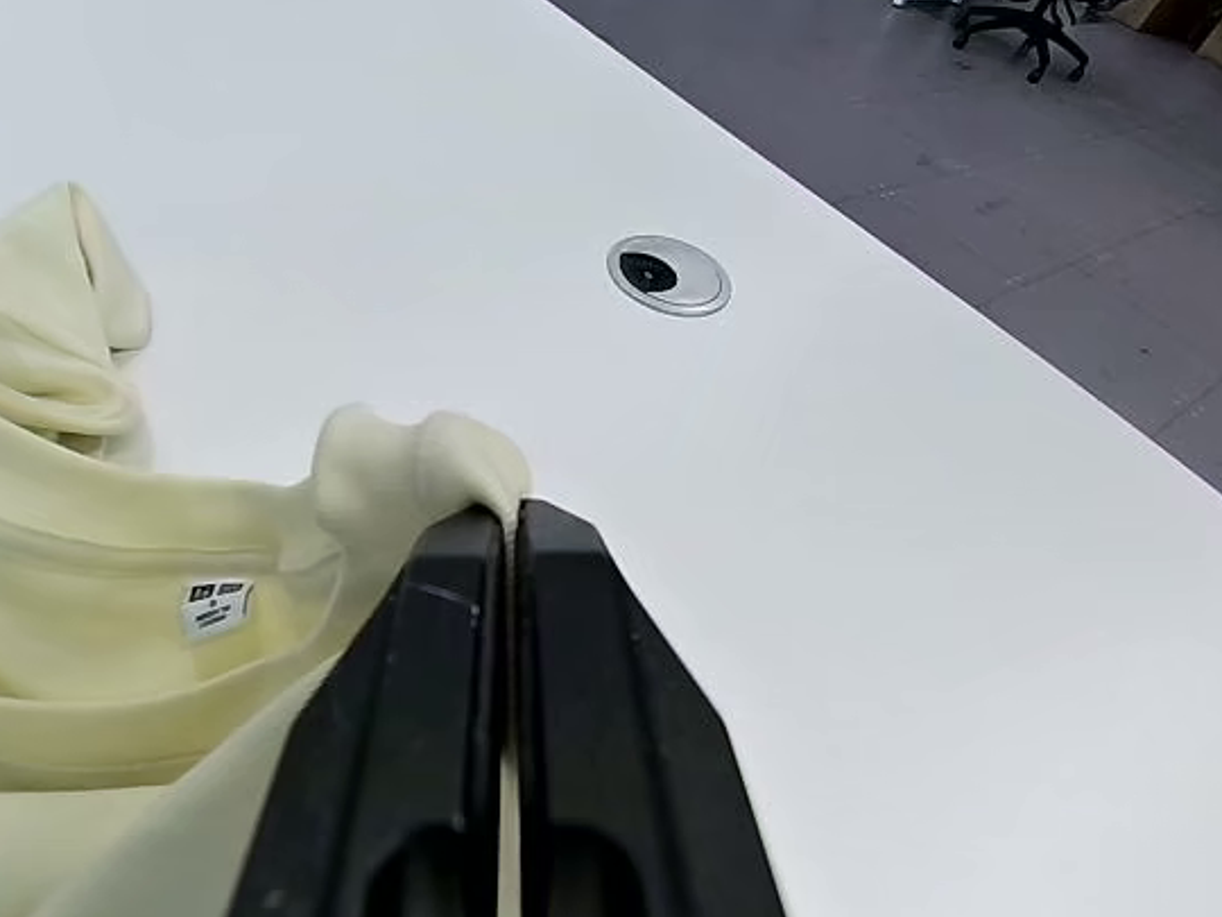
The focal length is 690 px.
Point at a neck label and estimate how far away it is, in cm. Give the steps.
Position in the image: (218, 607)
Opposite edges: (182, 609), (250, 609)
Size in pixels = 250 − 182 = 68 px
True size ≈ 1.6 cm
Depth = focal length × true size / size in pixels = 690 × 1.6 / 68 = 16.2 cm
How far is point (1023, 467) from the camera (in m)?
0.281
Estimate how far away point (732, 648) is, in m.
0.206
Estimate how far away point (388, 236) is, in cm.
30.2
